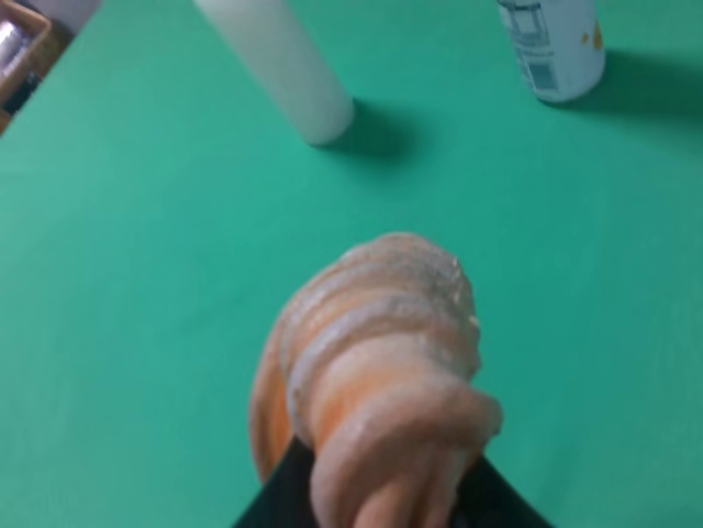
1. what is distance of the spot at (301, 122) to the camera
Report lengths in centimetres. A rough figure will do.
Maybe 51 centimetres.
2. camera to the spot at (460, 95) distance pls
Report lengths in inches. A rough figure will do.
Maybe 19 inches.
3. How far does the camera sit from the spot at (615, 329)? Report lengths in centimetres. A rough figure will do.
About 35 centimetres from the camera.
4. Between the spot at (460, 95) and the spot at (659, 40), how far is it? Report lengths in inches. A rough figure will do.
Roughly 5 inches in a straight line.
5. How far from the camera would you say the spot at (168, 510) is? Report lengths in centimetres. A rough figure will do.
The camera is 41 centimetres from the spot at (168, 510).
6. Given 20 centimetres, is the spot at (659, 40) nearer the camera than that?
no
